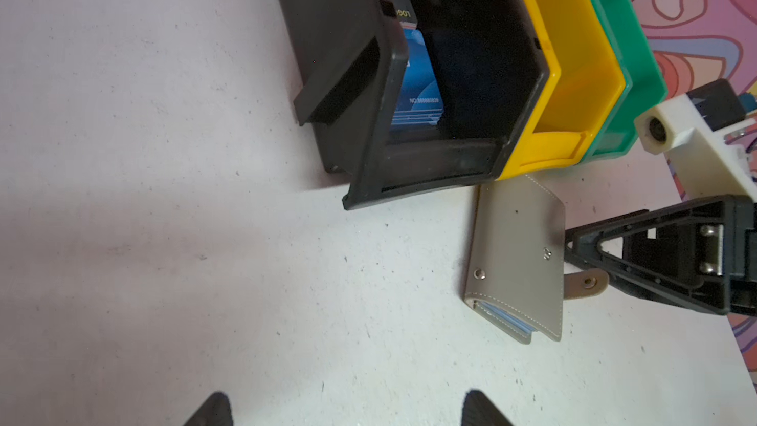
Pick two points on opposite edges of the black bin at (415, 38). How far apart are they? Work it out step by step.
Physical size ≈ 13.2 cm
Opposite edges: (299, 68), (526, 10)
Apparent size = sqrt((526 - 299)^2 + (68 - 10)^2) = 234 px
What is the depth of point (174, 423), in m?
0.13
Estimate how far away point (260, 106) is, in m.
0.18
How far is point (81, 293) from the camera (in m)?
0.12
